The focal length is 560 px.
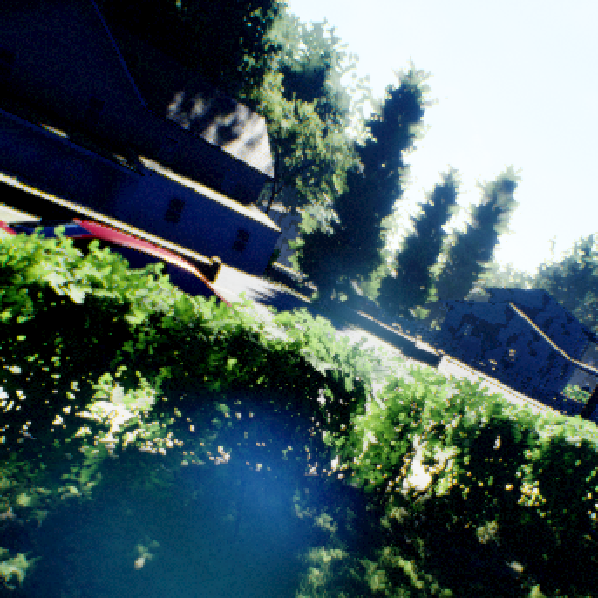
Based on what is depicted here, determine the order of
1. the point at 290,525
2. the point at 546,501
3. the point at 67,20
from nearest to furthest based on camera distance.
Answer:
the point at 290,525, the point at 546,501, the point at 67,20

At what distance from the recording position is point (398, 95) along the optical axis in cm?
3627

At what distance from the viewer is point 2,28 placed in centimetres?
3435

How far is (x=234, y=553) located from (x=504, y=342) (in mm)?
51119

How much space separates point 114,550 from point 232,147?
41.5m

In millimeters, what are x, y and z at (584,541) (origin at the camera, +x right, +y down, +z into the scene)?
(5001, 4228, 8954)

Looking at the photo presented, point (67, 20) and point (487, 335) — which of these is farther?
point (487, 335)

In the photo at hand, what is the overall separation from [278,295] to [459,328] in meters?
27.7

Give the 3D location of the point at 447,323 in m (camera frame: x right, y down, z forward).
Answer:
(14.70, 2.72, 54.73)

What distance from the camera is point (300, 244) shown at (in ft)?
126

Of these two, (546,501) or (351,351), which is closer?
(351,351)

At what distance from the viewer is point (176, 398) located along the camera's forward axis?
427cm

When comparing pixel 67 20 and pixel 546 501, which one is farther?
pixel 67 20

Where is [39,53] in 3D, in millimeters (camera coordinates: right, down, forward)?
(-14734, -13571, 35477)

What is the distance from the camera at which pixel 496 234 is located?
7816 cm

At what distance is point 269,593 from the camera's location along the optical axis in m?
3.89

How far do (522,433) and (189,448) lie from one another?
4.44m

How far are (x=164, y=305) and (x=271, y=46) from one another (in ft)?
171

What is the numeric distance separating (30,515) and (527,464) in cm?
785

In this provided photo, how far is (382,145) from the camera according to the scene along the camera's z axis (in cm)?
3727

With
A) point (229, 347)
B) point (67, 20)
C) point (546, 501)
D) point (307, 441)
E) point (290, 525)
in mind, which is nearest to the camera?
point (229, 347)

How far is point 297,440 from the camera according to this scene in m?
5.18

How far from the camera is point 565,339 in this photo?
5763 centimetres
